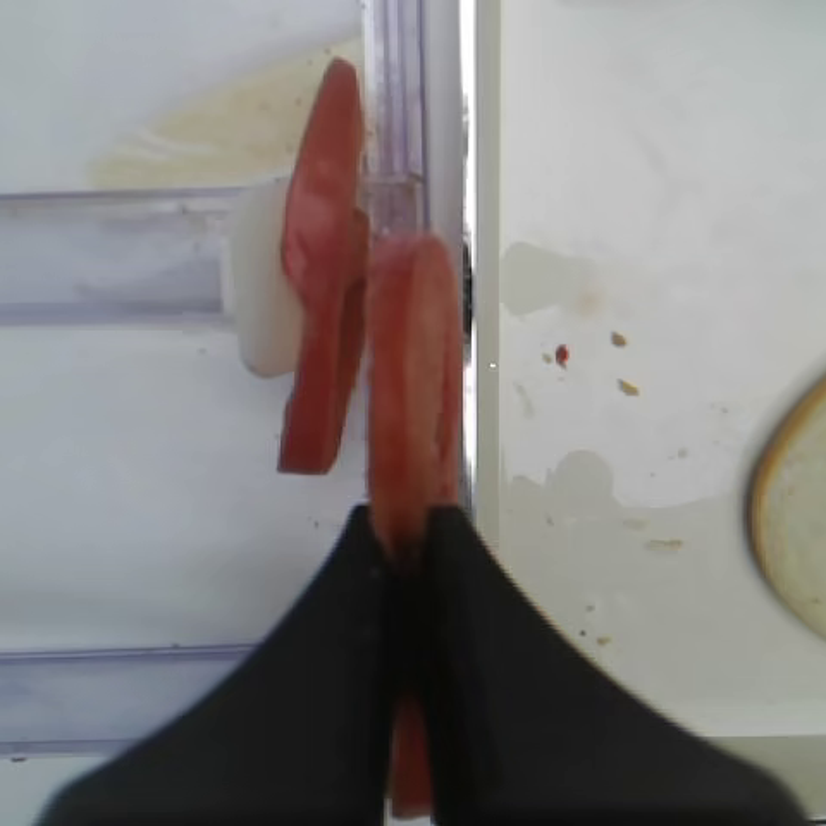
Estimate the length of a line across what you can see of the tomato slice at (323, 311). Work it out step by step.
Actual size ~ 8.5 cm
Edges: (322, 472), (325, 71)
Size in the image = sqrt((325 - 322)**2 + (472 - 71)**2) = 401 px
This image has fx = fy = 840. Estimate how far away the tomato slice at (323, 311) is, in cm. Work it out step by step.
Distance from the camera = focal length * actual size / size in the image = 840 * 8.5 / 401 = 17.8 cm
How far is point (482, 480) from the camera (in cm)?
23.7
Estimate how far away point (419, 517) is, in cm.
11.3
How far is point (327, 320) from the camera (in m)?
0.172
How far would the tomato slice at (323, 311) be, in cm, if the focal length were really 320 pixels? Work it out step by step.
Distance from the camera = focal length * actual size / size in the image = 320 * 8.5 / 401 = 6.8 cm
